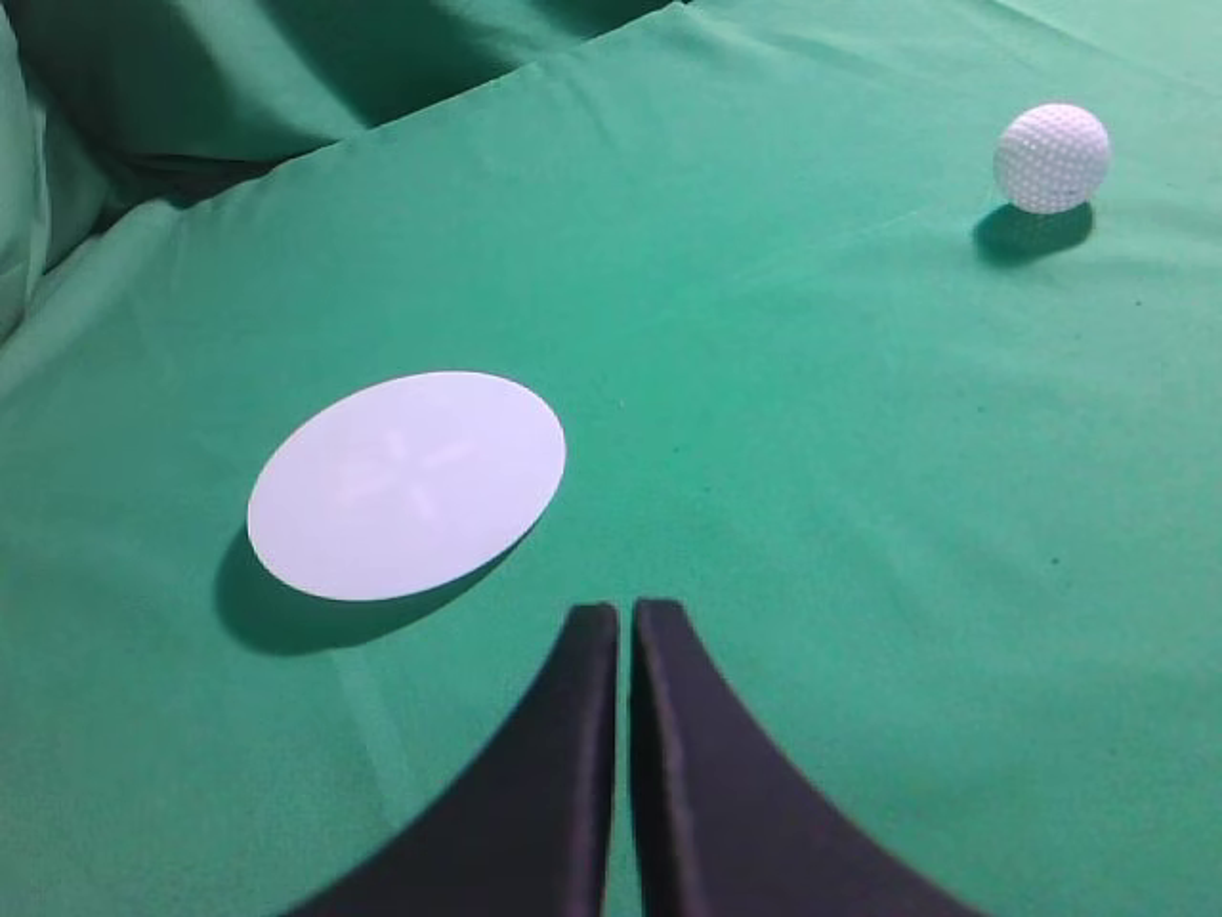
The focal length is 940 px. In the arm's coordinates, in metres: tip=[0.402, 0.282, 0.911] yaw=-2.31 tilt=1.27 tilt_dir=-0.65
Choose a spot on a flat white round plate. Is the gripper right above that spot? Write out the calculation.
Flat white round plate: at (405, 484)
Going straight down, the gripper lands: below the image
Offset right in the image ≈ -0.111 m
Offset up in the image ≈ 0.177 m
Image right, in the arm's axes = (cos(yaw), sin(yaw)) = (cos(-2.31), sin(-2.31)) = (-0.674, -0.739)
Image up, in the arm's axes = (-sin(yaw), cos(yaw)) = (0.739, -0.674)
Move = offset right × image right + offset up × image up = -0.111 × (-0.674, -0.739) + 0.177 × (0.739, -0.674) = (0.206, -0.037) m
New position = tip + move = (0.402, 0.282) + (0.206, -0.037) = (0.608, 0.245) m
Distance to move = √(0.206² + (-0.037)²) = 0.209 m
Lined up (within 0.02 m)? 0.209 ≥ 0.02, so no
